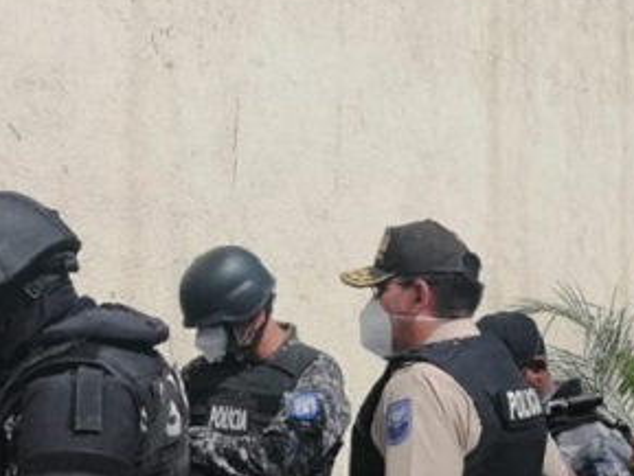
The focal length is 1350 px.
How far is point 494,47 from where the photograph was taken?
6.99 meters

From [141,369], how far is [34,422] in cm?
26

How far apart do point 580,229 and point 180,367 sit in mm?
4023

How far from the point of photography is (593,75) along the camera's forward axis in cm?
822

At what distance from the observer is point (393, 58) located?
603 centimetres

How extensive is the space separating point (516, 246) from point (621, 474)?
3.09 metres

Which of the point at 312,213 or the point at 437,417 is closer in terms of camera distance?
the point at 437,417

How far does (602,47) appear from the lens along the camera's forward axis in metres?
8.36

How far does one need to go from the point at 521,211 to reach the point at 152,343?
193 inches

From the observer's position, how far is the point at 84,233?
4208 mm

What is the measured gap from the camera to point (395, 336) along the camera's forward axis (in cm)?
355

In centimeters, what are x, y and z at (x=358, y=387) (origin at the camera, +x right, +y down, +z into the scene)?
(18, 66, 592)

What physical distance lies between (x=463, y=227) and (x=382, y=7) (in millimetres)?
1225

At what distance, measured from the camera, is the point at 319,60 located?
5491mm

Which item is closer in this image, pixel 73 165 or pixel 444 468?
pixel 444 468

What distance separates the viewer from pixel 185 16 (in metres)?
4.68

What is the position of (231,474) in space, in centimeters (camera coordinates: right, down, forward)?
(-24, 65, 368)

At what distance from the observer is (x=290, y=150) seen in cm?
528

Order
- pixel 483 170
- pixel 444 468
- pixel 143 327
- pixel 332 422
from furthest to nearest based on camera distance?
pixel 483 170 → pixel 332 422 → pixel 444 468 → pixel 143 327

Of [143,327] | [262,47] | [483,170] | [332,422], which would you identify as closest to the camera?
[143,327]

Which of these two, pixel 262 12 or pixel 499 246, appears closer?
pixel 262 12

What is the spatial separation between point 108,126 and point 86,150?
0.14m

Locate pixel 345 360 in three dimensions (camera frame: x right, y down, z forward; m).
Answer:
(0.12, 0.52, 5.74)
